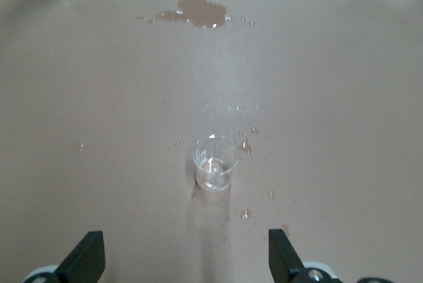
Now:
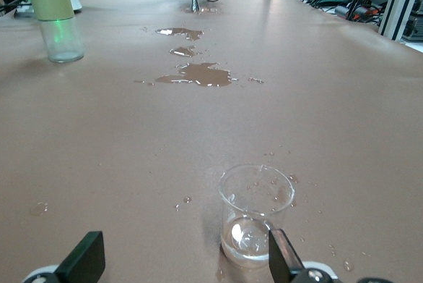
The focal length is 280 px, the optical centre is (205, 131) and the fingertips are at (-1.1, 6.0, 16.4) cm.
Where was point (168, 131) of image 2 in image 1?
[166, 80]
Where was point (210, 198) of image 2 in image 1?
[192, 144]
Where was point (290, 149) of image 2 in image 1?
[260, 104]
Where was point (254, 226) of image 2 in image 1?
[218, 167]
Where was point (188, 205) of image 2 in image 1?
[177, 148]
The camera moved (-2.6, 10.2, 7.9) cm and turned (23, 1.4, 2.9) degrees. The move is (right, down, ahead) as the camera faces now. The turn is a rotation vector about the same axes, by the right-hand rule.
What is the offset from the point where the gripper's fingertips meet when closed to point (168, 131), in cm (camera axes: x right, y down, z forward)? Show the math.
In image 1: (166, 80)
Lens distortion: small
With the camera's turn undone = (166, 80) rotated by (-23, -1.4, -2.9) degrees = (159, 196)
Shift in y = 196 - 131 = 65 px
Pixels from centre = 196 - 131 = 65 px
Depth = (focal length * move down - pixels from centre * move ahead) / shift = (280 * 10.2 - 65 * 7.9) / 65 = (2856 - 513.5) / 65 = 2342.5 / 65 = 36.0 cm
Right of the camera = (x - centre x) * depth / focal length = (168 - 205) * 36.0 / 280 = -4.8 cm
Down from the camera = (y - centre y) * depth / focal length = (131 - 131) * 36.0 / 280 = 0.0 cm
Offset = (right, down, depth) - fingertips = (-4.8, 0.0, 36.0) - (-1.1, 6.0, 16.4) = (-3.7, -6.0, 19.6) cm
Between the fingers? no
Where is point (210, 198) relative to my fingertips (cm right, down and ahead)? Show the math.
In image 1: (192, 144)
Lens distortion: small
With the camera's turn undone = (192, 144) rotated by (-23, -1.4, -2.9) degrees = (187, 267)
Shift in y = 267 - 198 = 69 px
Pixels from centre = 267 - 131 = 136 px
Depth = (focal length * move down - pixels from centre * move ahead) / shift = (280 * 10.2 - 136 * 7.9) / 69 = (2856 - 1074.4) / 69 = 1781.6 / 69 = 25.8 cm
Right of the camera = (x - centre x) * depth / focal length = (210 - 205) * 25.8 / 280 = 0.5 cm
Down from the camera = (y - centre y) * depth / focal length = (198 - 131) * 25.8 / 280 = 6.2 cm
Offset = (right, down, depth) - fingertips = (0.5, 6.2, 25.8) - (-1.1, 6.0, 16.4) = (1.6, 0.2, 9.4) cm
Between the fingers? no
